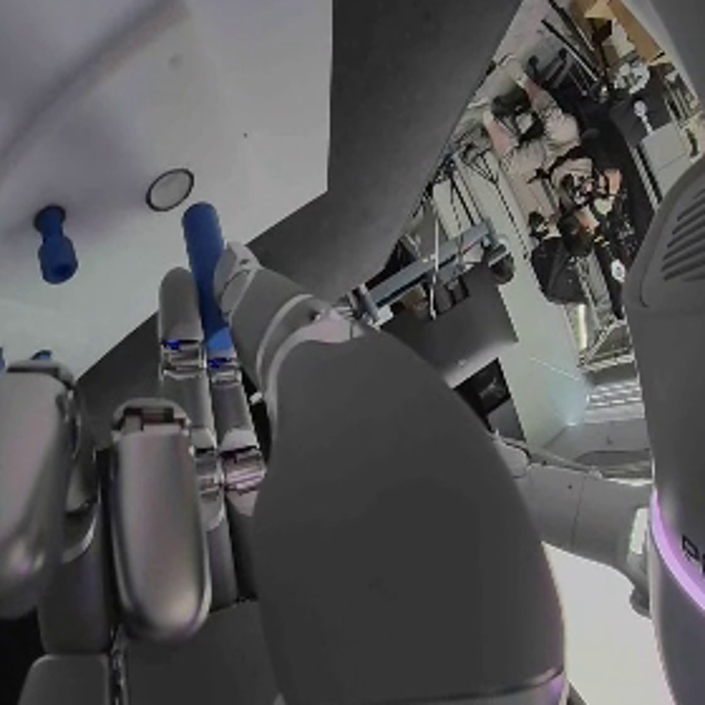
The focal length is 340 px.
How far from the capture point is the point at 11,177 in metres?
0.065

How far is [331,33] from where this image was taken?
0.389ft

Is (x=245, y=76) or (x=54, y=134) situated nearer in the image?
(x=54, y=134)

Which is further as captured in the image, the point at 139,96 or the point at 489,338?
the point at 489,338

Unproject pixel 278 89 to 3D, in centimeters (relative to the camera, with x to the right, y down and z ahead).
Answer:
(-2.8, -9.1, 12.9)

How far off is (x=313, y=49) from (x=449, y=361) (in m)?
1.450

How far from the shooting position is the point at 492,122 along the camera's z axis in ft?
8.397

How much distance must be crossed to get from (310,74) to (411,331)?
1.412 m

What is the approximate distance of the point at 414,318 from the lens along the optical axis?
1535mm

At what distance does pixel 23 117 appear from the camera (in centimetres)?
5.7

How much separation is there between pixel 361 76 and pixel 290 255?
18.1 cm

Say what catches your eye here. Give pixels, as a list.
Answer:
- small blue peg (200, 258)

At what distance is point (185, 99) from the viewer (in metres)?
0.100

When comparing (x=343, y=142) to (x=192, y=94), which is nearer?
(x=192, y=94)

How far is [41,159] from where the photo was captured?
0.071m

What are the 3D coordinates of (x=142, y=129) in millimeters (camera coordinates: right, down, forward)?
(-70, -66, 96)

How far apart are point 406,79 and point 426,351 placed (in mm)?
1350

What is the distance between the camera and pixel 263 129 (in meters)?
0.143
